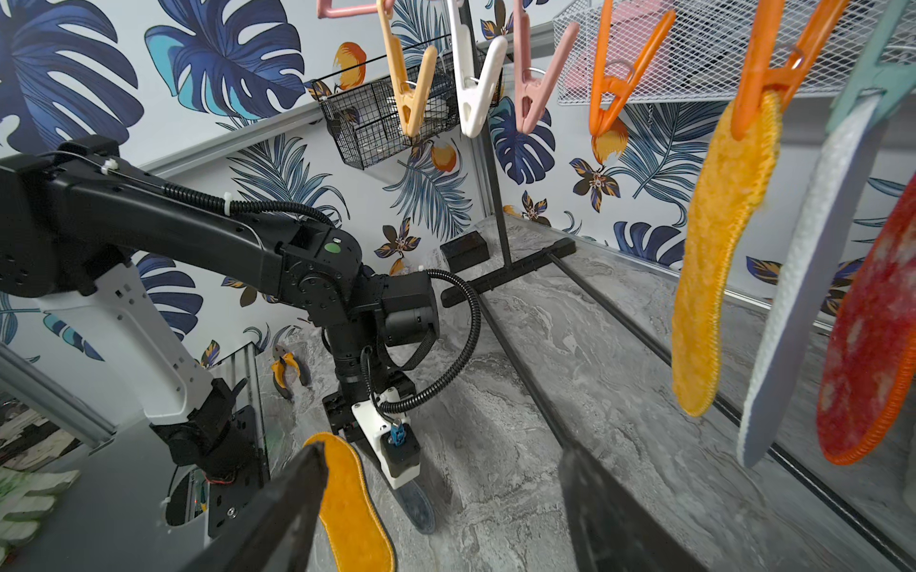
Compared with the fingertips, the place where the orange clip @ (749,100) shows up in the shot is higher.
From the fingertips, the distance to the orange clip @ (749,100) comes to 195 millimetres.
